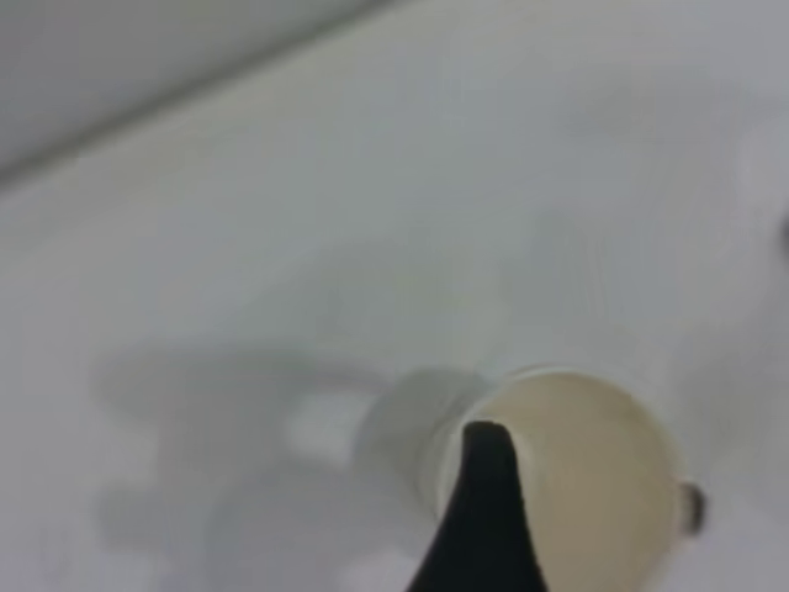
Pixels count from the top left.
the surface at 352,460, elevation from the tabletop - 0 mm
